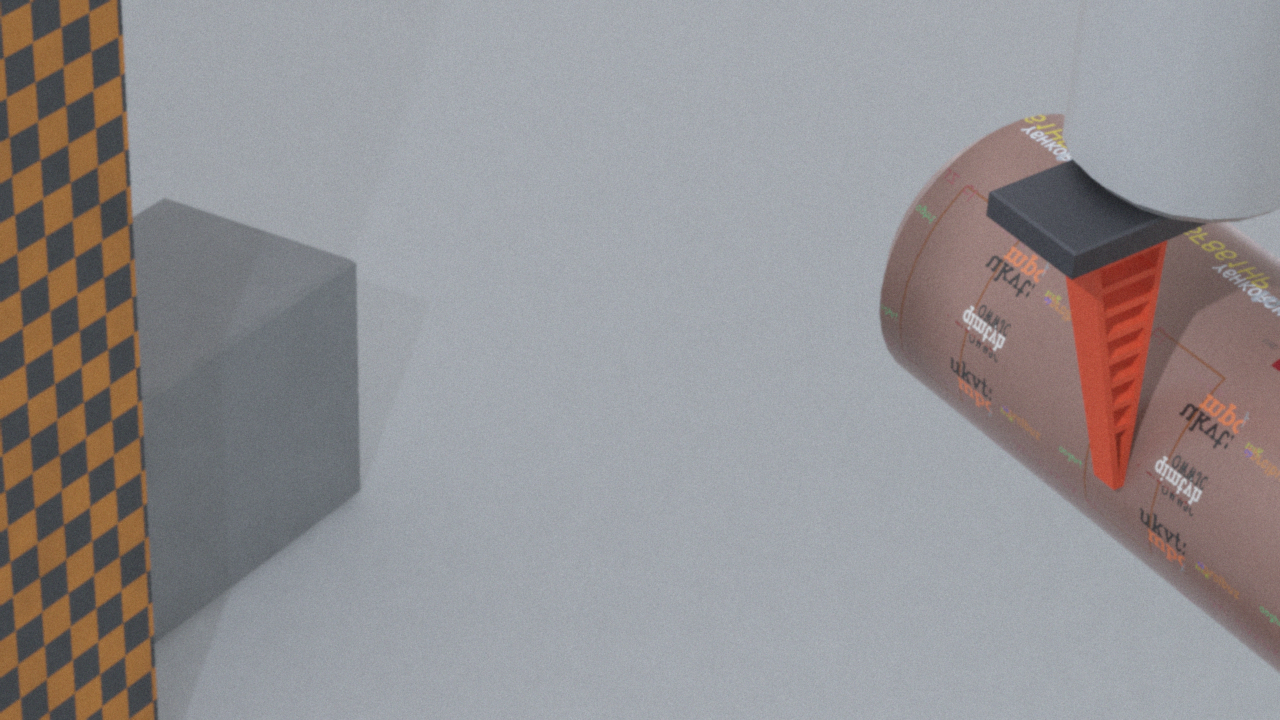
How far from the camera would you say the spot at (1043,20) is?
Estimated at 11.9 feet.
Need to know the nearer one: the spot at (1198,698) or the spot at (1128,519).
I'd say the spot at (1128,519).
What's the depth of the spot at (1140,153) in this frame?
2.1 feet.
The spot at (216,639) is how far from the camera?
About 8.8 feet.
What's the range from the camera to the spot at (361,359)?
The spot at (361,359) sits about 10.0 feet away.
